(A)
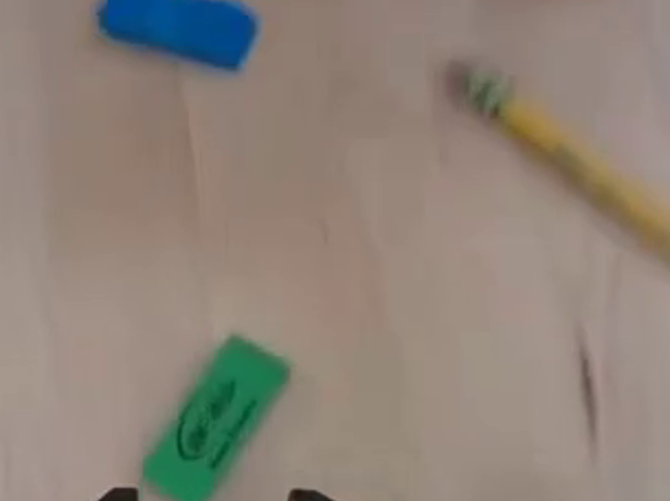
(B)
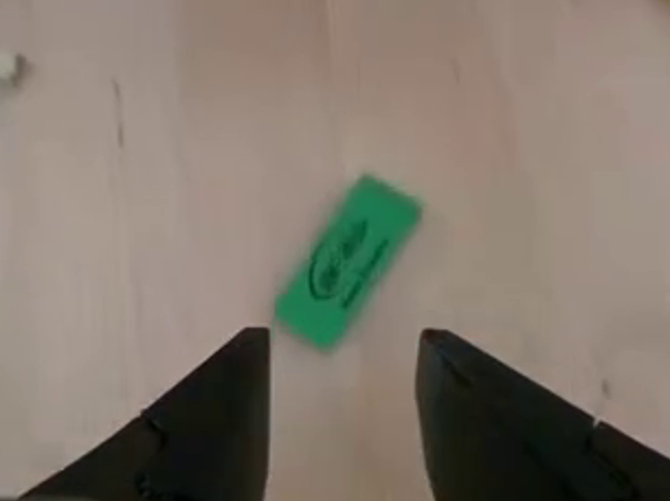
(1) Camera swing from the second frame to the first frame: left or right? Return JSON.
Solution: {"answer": "right"}
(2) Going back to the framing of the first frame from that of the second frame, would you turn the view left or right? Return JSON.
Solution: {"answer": "right"}
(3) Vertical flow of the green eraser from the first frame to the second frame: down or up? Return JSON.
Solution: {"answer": "up"}
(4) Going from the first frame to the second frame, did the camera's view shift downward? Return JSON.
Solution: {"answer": "yes"}
